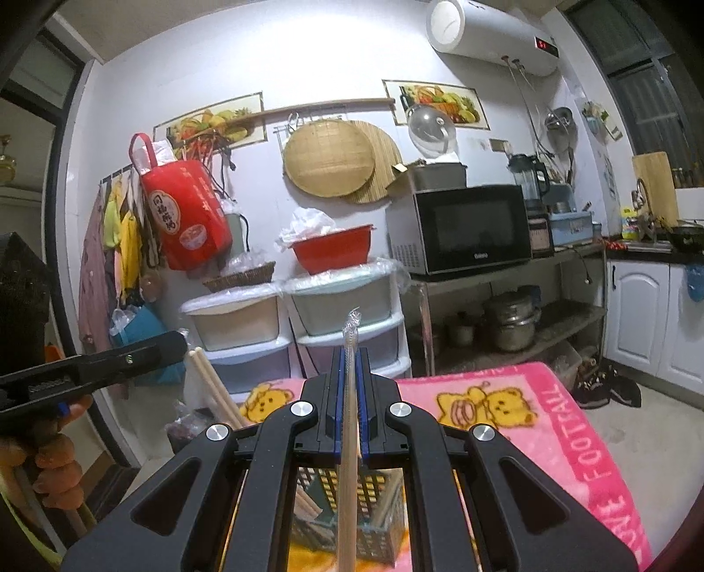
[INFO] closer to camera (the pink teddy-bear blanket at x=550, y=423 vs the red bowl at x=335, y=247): pink teddy-bear blanket
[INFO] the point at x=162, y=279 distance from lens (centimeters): 97.2
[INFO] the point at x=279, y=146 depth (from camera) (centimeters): 102.4
